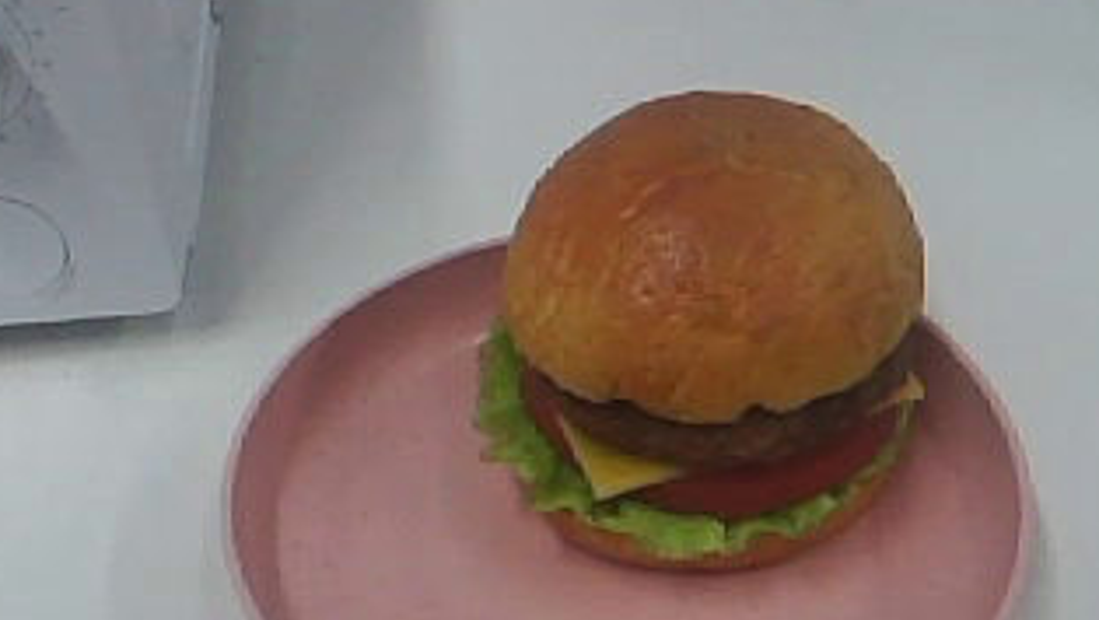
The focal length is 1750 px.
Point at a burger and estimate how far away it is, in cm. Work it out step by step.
Location: (701, 394)
Edge pixels: (700, 92), (700, 569)
Size in the image = 569 - 92 = 477 px
True size ≈ 11.6 cm
Depth = focal length · true size / size in the image = 1750 · 11.6 / 477 = 42.6 cm
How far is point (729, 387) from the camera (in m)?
0.415
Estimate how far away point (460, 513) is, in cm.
48.1
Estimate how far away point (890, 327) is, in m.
0.422
